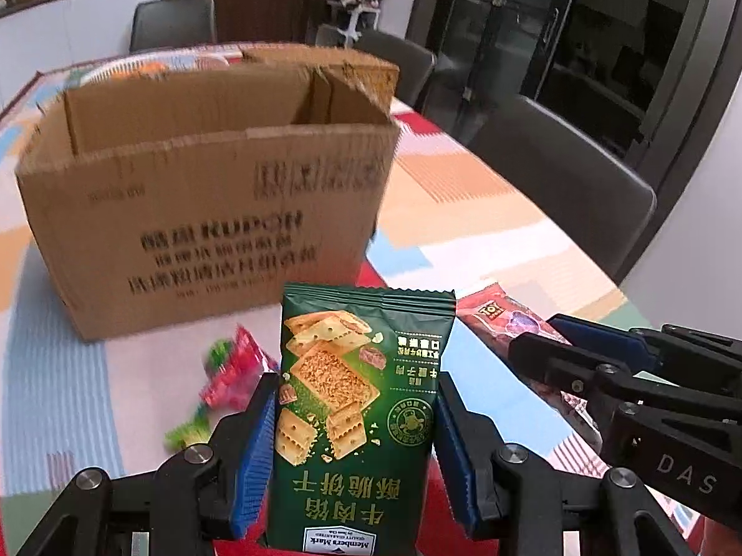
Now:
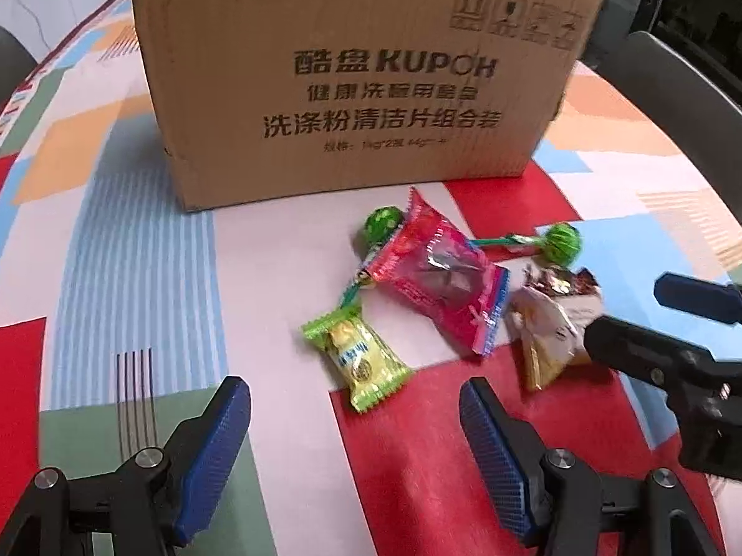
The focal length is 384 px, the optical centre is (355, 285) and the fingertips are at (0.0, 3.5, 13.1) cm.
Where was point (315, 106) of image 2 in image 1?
[162, 269]
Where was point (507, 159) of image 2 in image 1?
[332, 279]
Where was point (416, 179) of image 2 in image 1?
[256, 306]
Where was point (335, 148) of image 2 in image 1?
[185, 294]
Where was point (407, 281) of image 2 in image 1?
[236, 401]
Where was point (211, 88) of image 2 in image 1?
[86, 265]
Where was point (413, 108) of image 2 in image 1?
[239, 259]
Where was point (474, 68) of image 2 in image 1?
[283, 221]
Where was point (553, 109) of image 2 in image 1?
[369, 233]
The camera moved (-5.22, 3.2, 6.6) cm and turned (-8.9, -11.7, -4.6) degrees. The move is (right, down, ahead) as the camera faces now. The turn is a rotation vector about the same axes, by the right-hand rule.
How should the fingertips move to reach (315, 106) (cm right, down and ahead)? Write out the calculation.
In image 1: (162, 269)
Lens distortion: too large to triangulate
Estimated depth ≈ 16.8 cm
Right of the camera ≈ -1.9 cm
Down from the camera ≈ -8.5 cm
Offset = (right, down, depth) - fingertips = (-1.9, -8.5, 16.8) - (0.0, 3.5, 13.1) = (-1.9, -12.0, 3.7) cm
Would the fingertips close on that exact spot? no
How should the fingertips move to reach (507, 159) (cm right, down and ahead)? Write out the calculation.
In image 1: (332, 279)
Lens distortion: too large to triangulate
Estimated depth ≈ 23.0 cm
Right of the camera ≈ 10.1 cm
Down from the camera ≈ -8.3 cm
Offset = (right, down, depth) - fingertips = (10.1, -8.3, 23.0) - (0.0, 3.5, 13.1) = (10.1, -11.8, 9.9) cm
Would the fingertips close on that exact spot? no
